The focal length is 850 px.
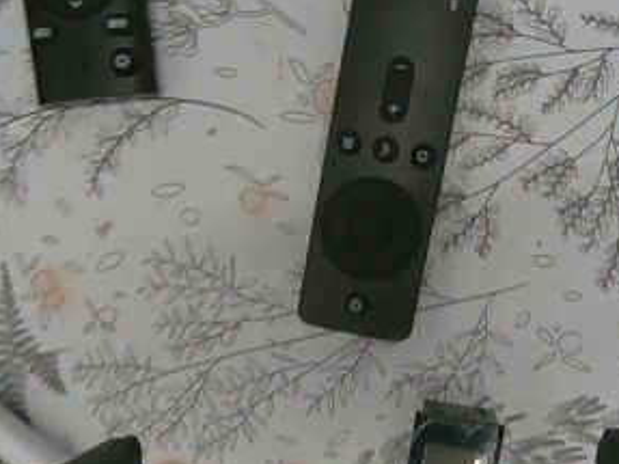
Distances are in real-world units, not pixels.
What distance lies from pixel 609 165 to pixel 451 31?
0.067 metres

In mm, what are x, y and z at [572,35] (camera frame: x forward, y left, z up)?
(275, -84, 62)

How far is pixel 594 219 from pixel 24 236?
0.192 metres

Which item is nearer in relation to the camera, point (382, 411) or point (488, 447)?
point (488, 447)

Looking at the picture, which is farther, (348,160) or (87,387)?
(87,387)

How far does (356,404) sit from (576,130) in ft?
0.383

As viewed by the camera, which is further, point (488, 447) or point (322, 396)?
point (322, 396)

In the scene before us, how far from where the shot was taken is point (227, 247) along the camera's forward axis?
29.1 cm

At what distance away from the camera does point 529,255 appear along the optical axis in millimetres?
279

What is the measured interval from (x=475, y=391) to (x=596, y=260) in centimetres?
6.0

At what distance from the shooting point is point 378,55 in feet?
0.886

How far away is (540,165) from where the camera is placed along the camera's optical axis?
0.277m

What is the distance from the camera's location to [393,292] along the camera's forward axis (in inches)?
10.72

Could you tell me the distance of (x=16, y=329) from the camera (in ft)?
0.990

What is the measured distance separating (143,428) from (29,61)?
12.9cm

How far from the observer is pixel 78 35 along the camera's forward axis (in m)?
0.282

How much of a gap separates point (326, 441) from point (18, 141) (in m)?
0.146

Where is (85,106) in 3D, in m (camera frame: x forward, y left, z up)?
(0.296, 0.074, 0.040)

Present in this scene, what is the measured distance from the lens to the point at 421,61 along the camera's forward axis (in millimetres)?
268

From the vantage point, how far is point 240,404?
293 millimetres

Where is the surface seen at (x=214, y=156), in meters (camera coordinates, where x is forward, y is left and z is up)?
(0.291, 0.031, 0.024)
